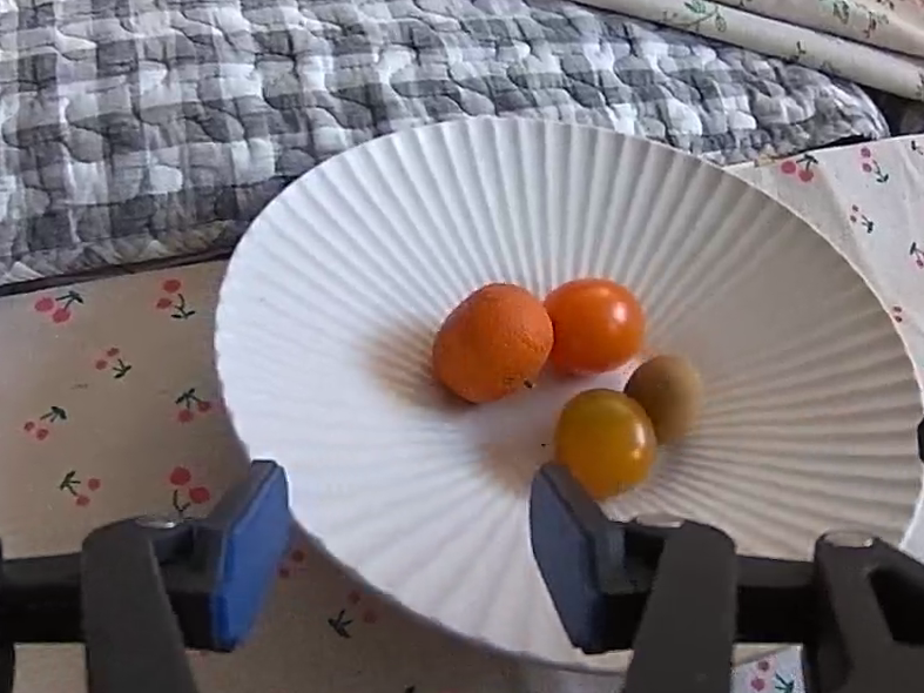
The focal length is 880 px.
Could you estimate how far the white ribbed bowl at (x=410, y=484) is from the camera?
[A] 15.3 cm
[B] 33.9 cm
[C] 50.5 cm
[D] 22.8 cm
[D] 22.8 cm
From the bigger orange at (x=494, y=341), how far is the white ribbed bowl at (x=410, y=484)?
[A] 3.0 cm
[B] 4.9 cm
[B] 4.9 cm
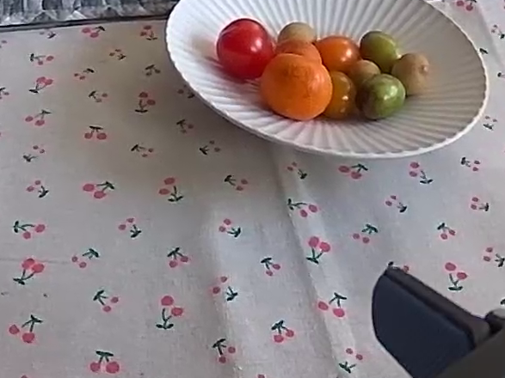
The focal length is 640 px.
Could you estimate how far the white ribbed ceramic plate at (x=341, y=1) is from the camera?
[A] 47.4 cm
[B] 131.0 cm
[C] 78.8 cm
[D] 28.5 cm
[A] 47.4 cm
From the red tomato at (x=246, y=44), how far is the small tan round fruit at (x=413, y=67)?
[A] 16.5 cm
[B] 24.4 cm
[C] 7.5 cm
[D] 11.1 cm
[D] 11.1 cm
